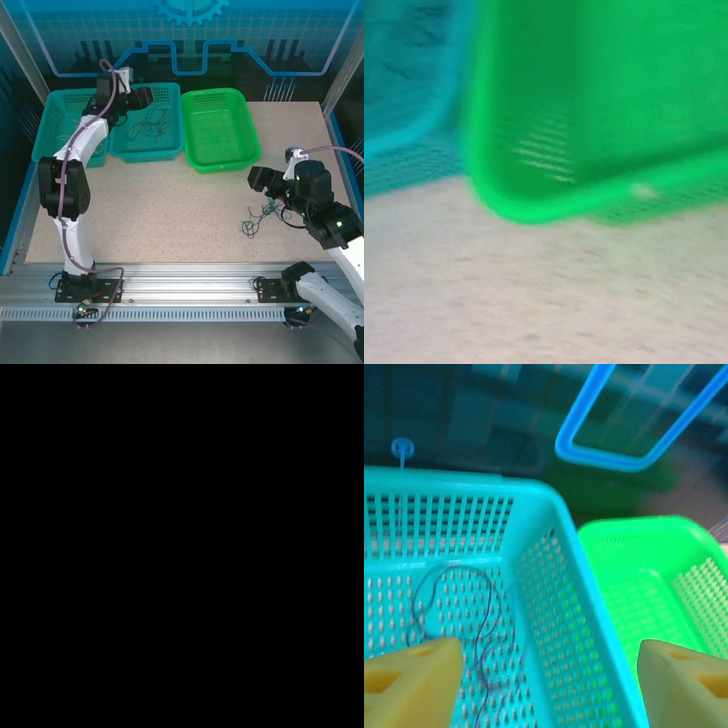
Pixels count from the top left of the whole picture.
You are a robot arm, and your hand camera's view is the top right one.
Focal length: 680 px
Seen from the camera, the table at pixel (593,326) lies at a depth of 424 mm.
Along the viewing axis, the point at (369,124) lies beyond the green basket at pixel (697,13) by 142 mm.
The scene depth at the point at (493,103) is 426 mm.
